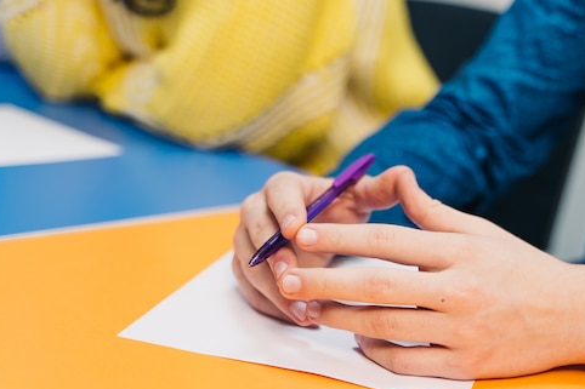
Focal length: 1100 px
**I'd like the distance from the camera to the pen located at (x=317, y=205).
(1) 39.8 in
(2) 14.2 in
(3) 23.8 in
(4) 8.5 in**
3

